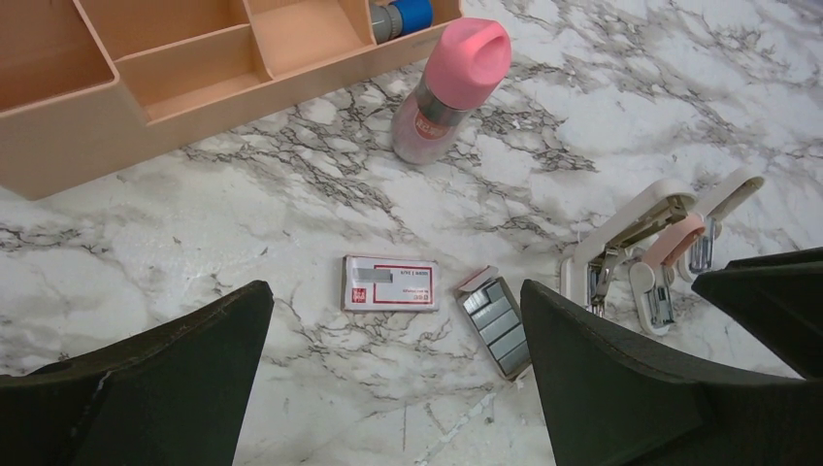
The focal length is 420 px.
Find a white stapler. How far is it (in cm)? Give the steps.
Position in the image: (744, 182)
Opposite edges: (679, 273), (745, 167)
Size in pixels = sqrt((745 - 679)^2 + (273 - 167)^2) = 125 px
True size ≈ 10.8 cm
Distance = focal length * true size / size in pixels = 420 * 10.8 / 125 = 36.3 cm
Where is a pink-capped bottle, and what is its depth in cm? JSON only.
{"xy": [470, 60], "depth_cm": 21.7}
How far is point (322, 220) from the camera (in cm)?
30.8
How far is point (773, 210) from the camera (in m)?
0.46
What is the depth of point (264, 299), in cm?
14.1
